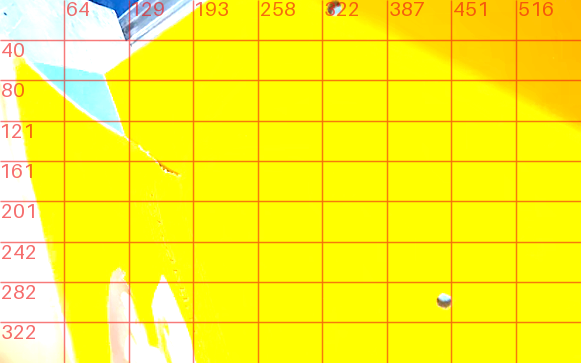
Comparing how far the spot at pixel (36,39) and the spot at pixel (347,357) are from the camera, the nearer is the spot at pixel (347,357).
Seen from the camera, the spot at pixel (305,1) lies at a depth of 235 millimeters.
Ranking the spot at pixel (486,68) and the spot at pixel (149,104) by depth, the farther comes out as the spot at pixel (149,104).
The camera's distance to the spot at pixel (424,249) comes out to 226 millimeters.
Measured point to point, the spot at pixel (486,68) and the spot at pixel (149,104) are 157 millimeters apart.
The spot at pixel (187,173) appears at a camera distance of 257 millimeters.
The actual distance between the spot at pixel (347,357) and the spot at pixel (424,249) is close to 59 millimeters.
